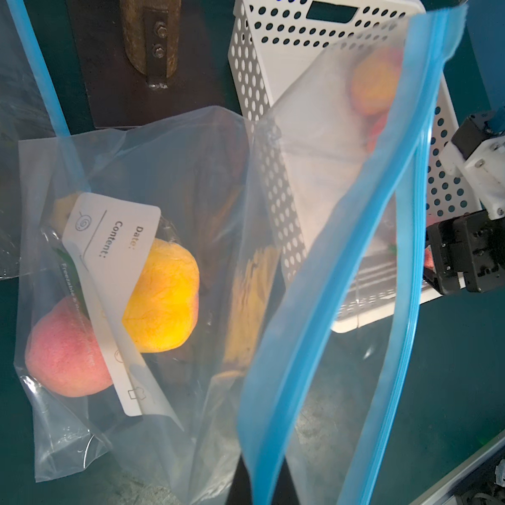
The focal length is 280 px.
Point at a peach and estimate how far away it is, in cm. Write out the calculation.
Position in the image: (65, 363)
Opposite edges: (47, 314), (77, 396)
Size in the image = sqrt((77 - 47)**2 + (396 - 314)**2) = 87 px
True size ~ 6.2 cm
Depth = focal length * true size / size in the image = 280 * 6.2 / 87 = 20.0 cm
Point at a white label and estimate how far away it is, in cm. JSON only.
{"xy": [107, 237], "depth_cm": 18.5}
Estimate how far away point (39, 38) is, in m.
0.26
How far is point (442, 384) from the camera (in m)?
0.39
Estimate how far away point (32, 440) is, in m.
0.23
